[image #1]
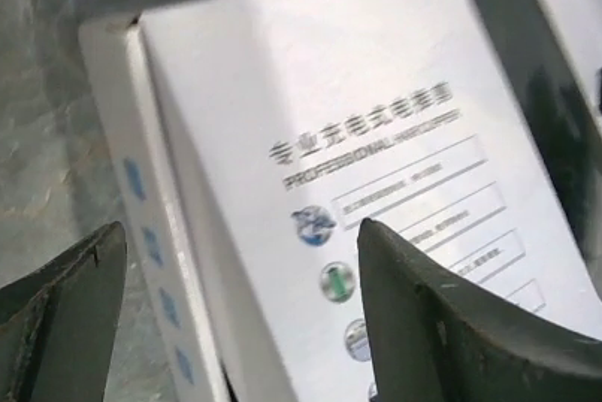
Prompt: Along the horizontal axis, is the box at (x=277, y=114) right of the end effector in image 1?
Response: Yes.

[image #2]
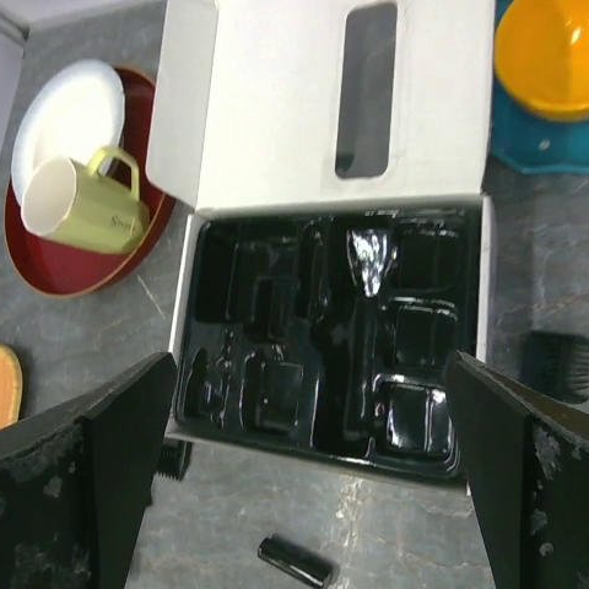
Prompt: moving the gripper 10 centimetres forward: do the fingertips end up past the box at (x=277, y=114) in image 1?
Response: Yes.

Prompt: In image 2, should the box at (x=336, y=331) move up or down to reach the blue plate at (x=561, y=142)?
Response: Up.

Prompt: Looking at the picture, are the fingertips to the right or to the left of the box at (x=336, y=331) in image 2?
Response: Left.

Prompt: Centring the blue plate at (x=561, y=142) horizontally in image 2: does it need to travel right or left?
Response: Left.

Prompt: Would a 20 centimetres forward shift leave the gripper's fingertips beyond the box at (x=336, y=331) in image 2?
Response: Yes.

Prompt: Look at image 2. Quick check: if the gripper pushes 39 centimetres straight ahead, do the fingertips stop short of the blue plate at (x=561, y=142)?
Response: No.

